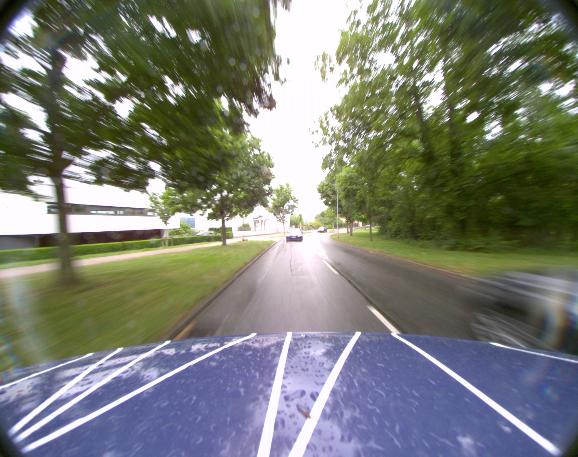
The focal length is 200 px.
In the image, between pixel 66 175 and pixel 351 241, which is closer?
pixel 66 175

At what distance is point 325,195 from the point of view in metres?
29.1

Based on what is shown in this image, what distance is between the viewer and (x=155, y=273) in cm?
643

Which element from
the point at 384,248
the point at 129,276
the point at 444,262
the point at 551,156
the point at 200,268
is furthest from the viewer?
the point at 384,248

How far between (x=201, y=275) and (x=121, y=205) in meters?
24.9

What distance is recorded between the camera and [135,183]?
6.72 metres

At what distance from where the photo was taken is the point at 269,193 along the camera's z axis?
598 inches

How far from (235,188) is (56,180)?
872cm

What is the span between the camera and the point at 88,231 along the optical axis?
2120 cm

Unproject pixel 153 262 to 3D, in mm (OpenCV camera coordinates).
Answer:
(-6256, 1435, 9267)

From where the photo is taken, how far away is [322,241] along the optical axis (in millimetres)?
23509

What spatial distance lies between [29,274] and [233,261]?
24.7ft

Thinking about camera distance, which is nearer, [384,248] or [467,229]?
[467,229]

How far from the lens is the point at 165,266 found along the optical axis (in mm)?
7923

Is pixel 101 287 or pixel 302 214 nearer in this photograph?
pixel 101 287

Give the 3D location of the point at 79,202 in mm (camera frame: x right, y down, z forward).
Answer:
(-21360, -2867, 20605)

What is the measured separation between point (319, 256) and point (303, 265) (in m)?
2.95

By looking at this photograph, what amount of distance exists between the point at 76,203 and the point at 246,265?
23488 mm

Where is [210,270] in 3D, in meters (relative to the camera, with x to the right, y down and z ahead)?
(-2.74, 1.36, 7.02)

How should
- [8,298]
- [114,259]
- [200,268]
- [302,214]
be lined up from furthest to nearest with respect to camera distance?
[302,214] → [114,259] → [200,268] → [8,298]

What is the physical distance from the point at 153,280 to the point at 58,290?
71.2 inches

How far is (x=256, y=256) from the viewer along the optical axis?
10.6 m

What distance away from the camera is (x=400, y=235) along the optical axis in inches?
831
